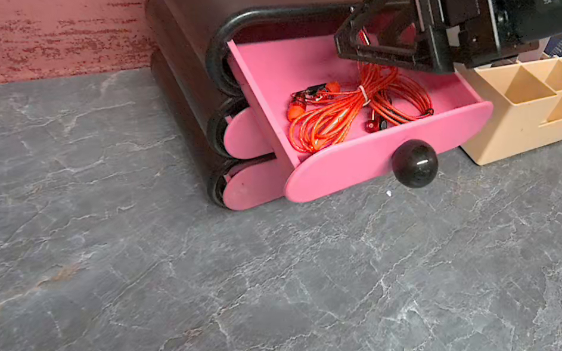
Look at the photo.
> How far from the camera would you say the red earphones at column 333, row 117 is? No need to be exact. Use a full sentence.
In camera coordinates, the red earphones at column 333, row 117 have a depth of 274 mm.
> Distance of the point at column 306, row 116 from the lens? No need to be exact. Use a full sentence.
Relative to the camera, the point at column 306, row 116 sits at a depth of 276 mm.
> What's the camera's distance to the point at column 250, row 196? No need to be exact. Use a full sentence.
The depth at the point at column 250, row 196 is 373 mm.
> Estimate the distance from the camera to the point at column 98, row 47. No need to be exact. Use a full sentence.
Relative to the camera, the point at column 98, row 47 sits at a depth of 522 mm.
> quick check: the point at column 418, row 140 or the point at column 550, row 298 closer to cam? Use a full sentence.
For the point at column 418, row 140 versus the point at column 550, row 298, closer to the camera is the point at column 418, row 140.
> From the camera's point of view, is the point at column 118, row 161 or the point at column 39, row 69 farther away? Use a full sentence.
In terms of distance to the camera, between the point at column 39, row 69 and the point at column 118, row 161 the larger belongs to the point at column 39, row 69.
> Find the distance between the red earphones at column 333, row 117 and the point at column 250, row 196. No need to be exact. Use a full sentence.
The distance of the red earphones at column 333, row 117 from the point at column 250, row 196 is about 130 mm.
